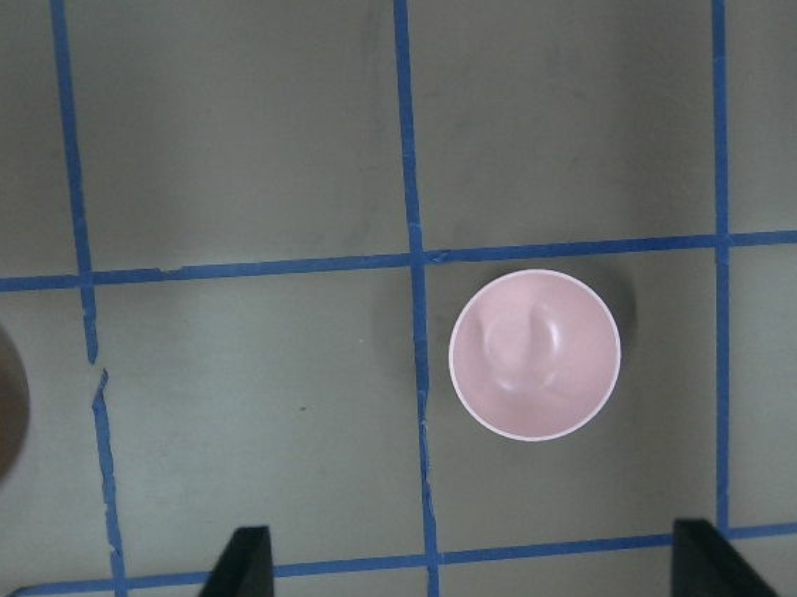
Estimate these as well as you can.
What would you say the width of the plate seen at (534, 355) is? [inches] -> 4.8 inches, roughly.
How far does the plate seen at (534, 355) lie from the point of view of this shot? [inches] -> The plate seen at (534, 355) sits about 20.0 inches away.
